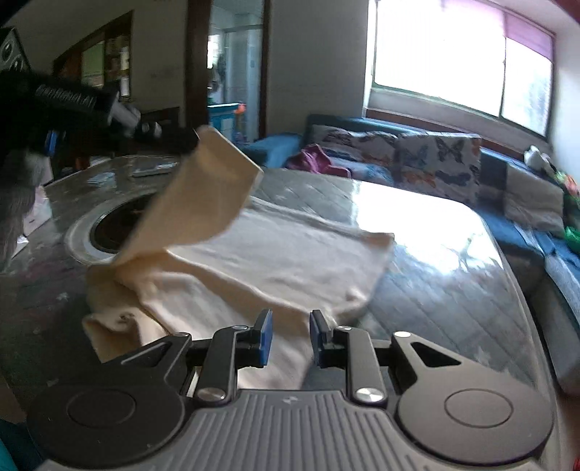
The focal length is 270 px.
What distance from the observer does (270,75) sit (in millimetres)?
1822

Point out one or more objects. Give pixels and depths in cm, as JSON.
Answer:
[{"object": "blue sofa", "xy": [492, 172], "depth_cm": 148.3}, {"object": "cream garment", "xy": [253, 261], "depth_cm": 32.7}, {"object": "table", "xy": [453, 297], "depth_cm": 28.3}, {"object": "cream cloth", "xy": [275, 261], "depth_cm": 32.9}]

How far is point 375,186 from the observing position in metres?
0.59

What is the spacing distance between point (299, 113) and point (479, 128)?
5.675 ft

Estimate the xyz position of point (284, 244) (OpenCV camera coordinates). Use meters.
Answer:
(-0.007, -0.010, 0.363)

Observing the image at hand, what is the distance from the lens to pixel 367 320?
0.834 ft

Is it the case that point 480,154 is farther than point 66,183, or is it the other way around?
point 480,154

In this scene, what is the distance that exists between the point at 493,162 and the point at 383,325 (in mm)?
1967

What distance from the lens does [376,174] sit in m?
1.57

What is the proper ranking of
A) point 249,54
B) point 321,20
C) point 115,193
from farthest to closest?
1. point 249,54
2. point 321,20
3. point 115,193

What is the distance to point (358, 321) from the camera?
252mm

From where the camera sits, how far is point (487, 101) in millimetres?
1811

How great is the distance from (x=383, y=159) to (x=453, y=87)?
138.4 cm

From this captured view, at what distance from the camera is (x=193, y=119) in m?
2.27

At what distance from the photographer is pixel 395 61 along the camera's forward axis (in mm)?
1998

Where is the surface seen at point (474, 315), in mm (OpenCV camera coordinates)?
(216, 74, 256)

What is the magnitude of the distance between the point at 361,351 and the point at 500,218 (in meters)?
1.88

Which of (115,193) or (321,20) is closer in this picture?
(115,193)
